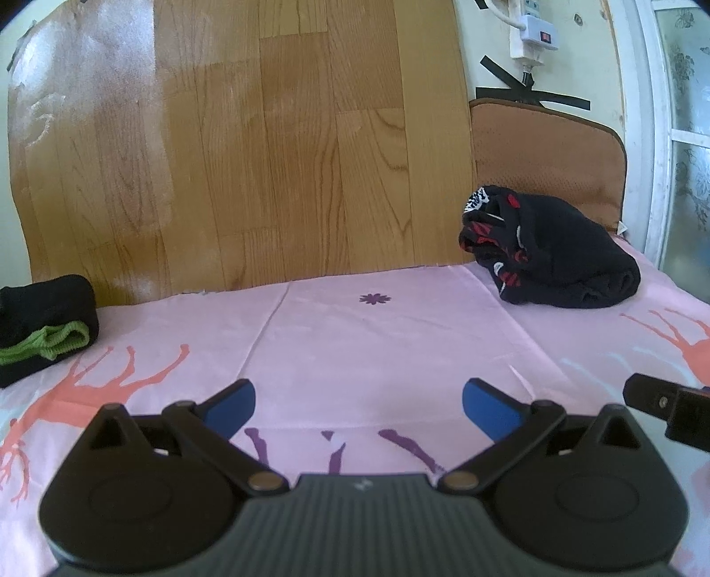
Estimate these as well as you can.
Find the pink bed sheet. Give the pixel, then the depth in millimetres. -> (381, 337), 287 mm
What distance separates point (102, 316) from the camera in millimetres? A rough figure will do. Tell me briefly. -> The camera sees point (102, 316) at a depth of 370 mm.
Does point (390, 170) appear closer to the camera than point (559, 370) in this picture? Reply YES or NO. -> NO
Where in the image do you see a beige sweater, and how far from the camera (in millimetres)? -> I can't answer that: there isn't a beige sweater in the photo.
